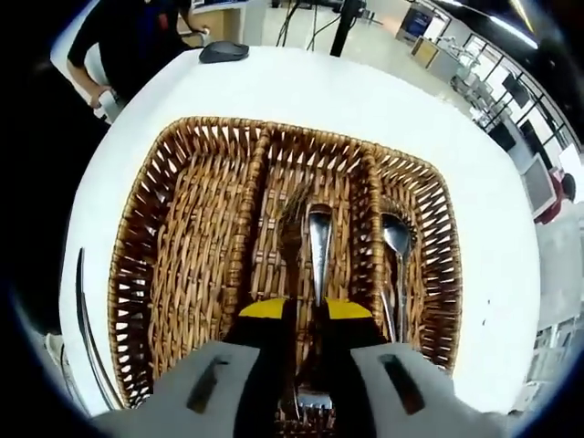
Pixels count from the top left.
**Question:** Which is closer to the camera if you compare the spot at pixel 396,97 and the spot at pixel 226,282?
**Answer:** The spot at pixel 226,282

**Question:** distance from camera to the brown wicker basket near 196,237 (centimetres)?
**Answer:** 14 centimetres

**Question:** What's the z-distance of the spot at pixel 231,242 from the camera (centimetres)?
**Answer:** 14 centimetres

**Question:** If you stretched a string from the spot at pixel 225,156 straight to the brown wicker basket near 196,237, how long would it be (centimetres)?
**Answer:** 8 centimetres

